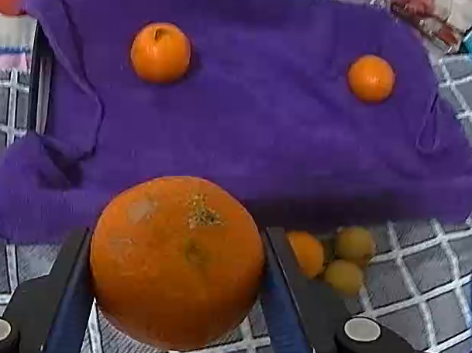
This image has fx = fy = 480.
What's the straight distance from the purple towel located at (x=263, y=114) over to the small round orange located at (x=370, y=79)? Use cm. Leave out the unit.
10.2
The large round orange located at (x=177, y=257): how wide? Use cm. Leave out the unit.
3.9
